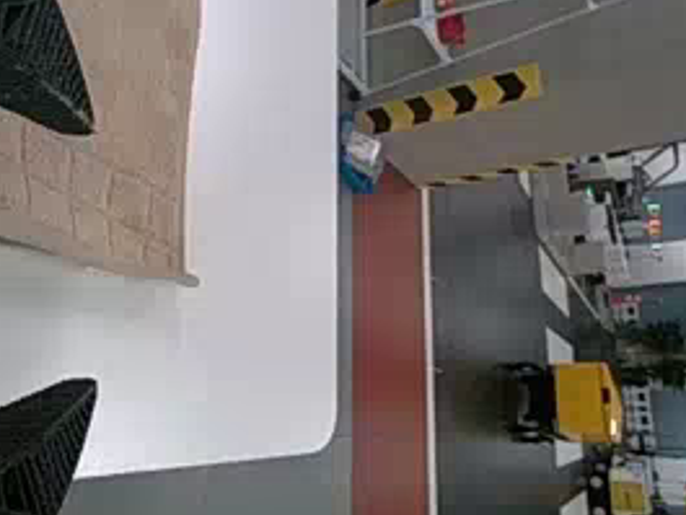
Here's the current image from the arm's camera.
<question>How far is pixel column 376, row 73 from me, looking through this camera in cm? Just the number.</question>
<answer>252</answer>
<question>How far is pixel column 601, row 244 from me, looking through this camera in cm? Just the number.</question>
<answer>809</answer>
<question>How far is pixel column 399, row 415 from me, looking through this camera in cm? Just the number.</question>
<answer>268</answer>
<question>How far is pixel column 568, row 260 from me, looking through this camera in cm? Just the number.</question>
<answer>799</answer>
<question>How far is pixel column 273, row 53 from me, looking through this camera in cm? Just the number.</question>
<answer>52</answer>
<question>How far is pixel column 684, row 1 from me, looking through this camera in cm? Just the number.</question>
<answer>197</answer>
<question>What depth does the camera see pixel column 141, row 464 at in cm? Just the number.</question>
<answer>33</answer>
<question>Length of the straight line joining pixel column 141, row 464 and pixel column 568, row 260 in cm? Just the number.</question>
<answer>831</answer>
